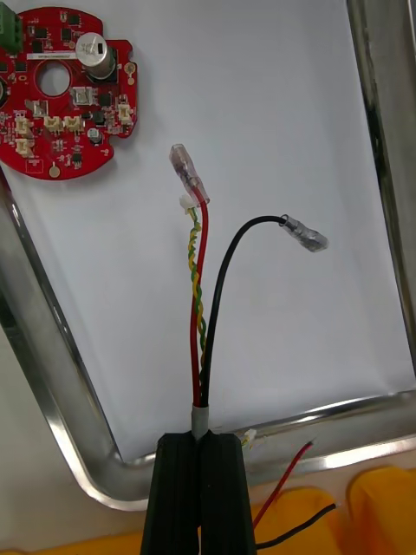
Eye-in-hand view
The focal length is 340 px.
Q1. How far away does the spot at pixel 336,529 sit from the point where this was shot? Report lengths in inches. Answer in JSON.
A1. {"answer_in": 9.1}

Q2. What's the range from the camera to the spot at pixel 86,123? Report lengths in inches. Answer in JSON.
A2. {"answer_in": 7.2}

Q3. Could you estimate how far the spot at pixel 214,150 is from the camera? Report lengths in inches. Answer in JSON.
A3. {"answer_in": 7.8}

